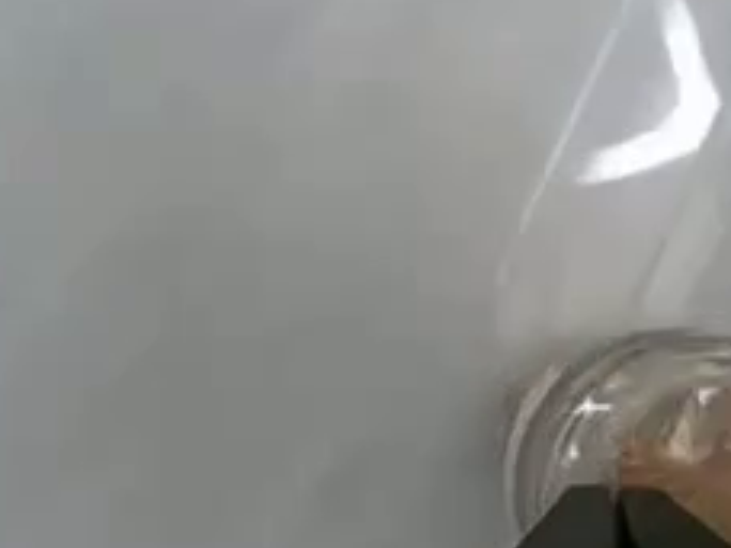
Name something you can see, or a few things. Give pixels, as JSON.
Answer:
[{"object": "lone tan-lidded jar", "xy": [706, 443]}]

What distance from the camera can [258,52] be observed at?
0.552 ft

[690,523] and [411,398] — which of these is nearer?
[690,523]

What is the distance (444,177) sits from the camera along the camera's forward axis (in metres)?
0.166

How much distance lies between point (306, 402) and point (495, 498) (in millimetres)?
34

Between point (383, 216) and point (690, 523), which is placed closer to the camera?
point (690, 523)

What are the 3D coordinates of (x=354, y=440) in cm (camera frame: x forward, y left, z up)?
(16.4, 0.1, -2.6)

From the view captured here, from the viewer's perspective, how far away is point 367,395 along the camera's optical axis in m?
0.165

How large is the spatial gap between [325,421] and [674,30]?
0.084m

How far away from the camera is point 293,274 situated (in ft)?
0.545

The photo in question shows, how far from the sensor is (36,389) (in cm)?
16.7

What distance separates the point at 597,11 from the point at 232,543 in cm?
10.2

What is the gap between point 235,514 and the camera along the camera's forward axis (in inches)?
6.47

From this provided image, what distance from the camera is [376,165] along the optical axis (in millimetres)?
167

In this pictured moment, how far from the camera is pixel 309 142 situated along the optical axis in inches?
6.58

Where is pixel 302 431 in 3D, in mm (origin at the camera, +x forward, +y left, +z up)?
(165, 9, -25)

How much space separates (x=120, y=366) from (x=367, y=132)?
0.052 metres
